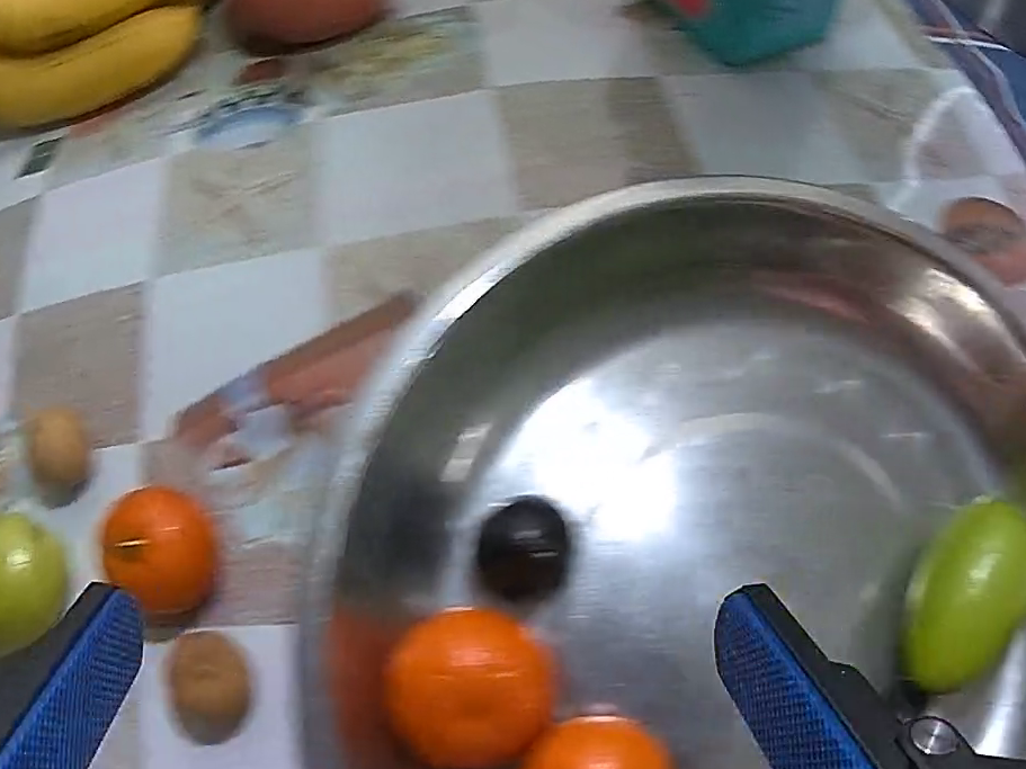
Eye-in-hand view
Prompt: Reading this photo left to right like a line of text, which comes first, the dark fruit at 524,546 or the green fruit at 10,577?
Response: the green fruit

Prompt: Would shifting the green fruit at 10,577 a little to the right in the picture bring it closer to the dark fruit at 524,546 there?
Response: yes

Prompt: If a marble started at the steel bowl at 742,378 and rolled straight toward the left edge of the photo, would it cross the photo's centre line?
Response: yes

